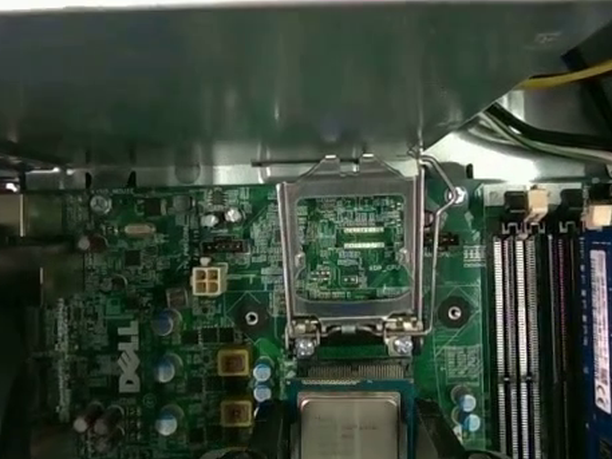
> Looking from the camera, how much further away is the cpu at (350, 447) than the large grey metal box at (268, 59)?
The cpu at (350, 447) sits 75 millimeters further back.
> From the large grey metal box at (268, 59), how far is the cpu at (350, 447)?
~116 millimeters
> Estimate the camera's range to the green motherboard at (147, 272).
200 millimeters from the camera.
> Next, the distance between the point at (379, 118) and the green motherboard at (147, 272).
Estimated: 116 millimeters.
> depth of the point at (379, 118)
I'd say 123 millimeters.
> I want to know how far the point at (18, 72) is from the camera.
About 80 millimeters.
